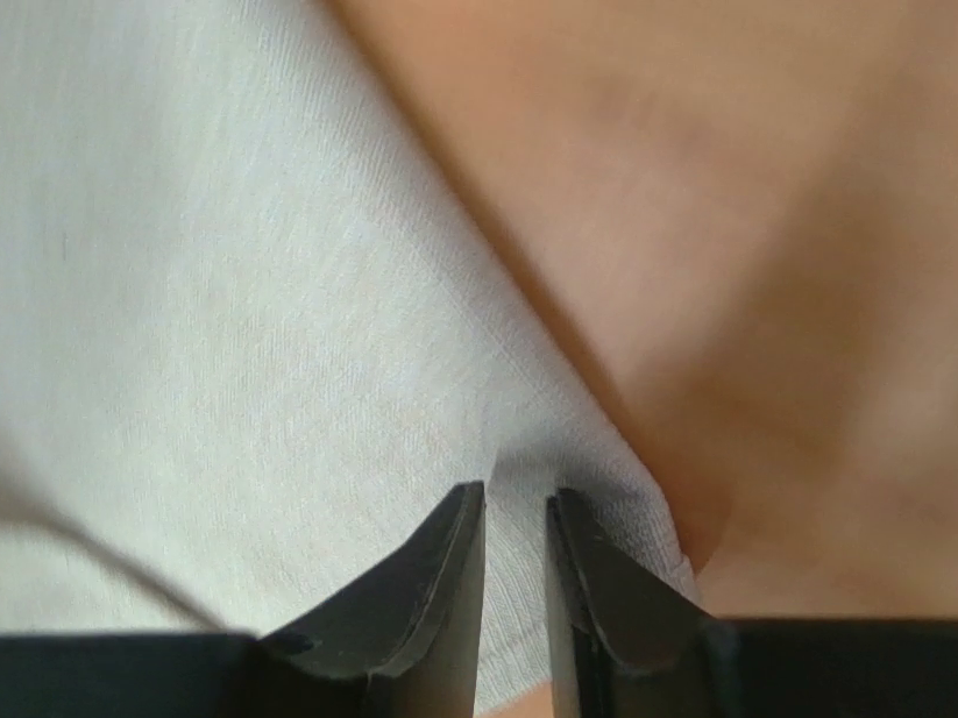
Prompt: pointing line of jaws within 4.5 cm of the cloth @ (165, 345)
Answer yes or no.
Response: no

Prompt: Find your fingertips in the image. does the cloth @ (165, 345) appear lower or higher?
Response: higher

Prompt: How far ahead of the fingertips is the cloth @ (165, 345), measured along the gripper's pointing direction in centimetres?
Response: 5.0

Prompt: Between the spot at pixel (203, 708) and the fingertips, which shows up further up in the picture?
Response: the fingertips

